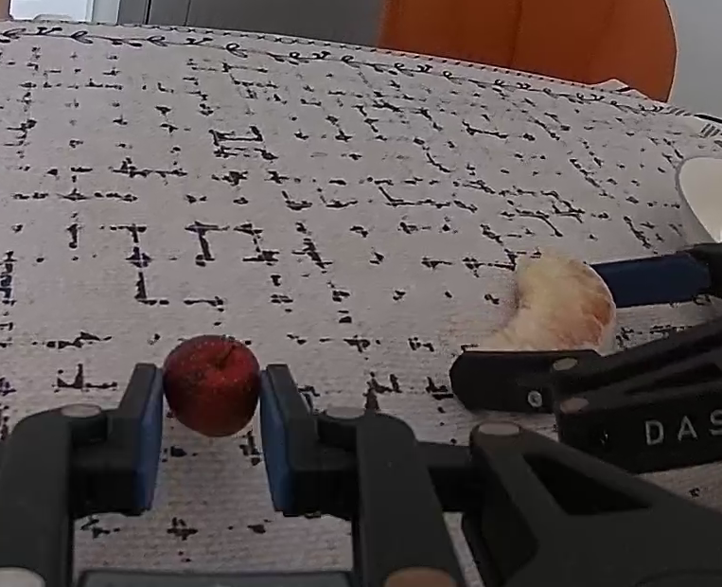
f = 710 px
So how far away from us is the surface at x=559, y=51 in this picture in mm? Use a full sentence.
In camera coordinates, the surface at x=559, y=51 has a depth of 848 mm.
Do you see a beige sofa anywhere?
No
At which pixel can you see a small dark red fruit, and how far away, in mm? If something is missing from the image, reply "n/a".
x=212, y=382, 141 mm
Work out whether the surface at x=665, y=315 or the segment is the more distant one. Use a full sentence. If something is missing from the image, reply "n/a".
Of the surface at x=665, y=315 and the segment, the one farther from the camera is the surface at x=665, y=315.
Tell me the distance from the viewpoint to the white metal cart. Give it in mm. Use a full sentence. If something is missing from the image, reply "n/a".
n/a
Give me the depth of the patterned tablecloth seen at x=128, y=169. Give it in mm. Use a full sentence. If something is missing from the image, reply "n/a".
Relative to the camera, the patterned tablecloth seen at x=128, y=169 sits at a depth of 272 mm.
How far is the surface at x=406, y=197 from where the picture was taken in mm? Use a full sentence.
The photo places the surface at x=406, y=197 at a depth of 314 mm.
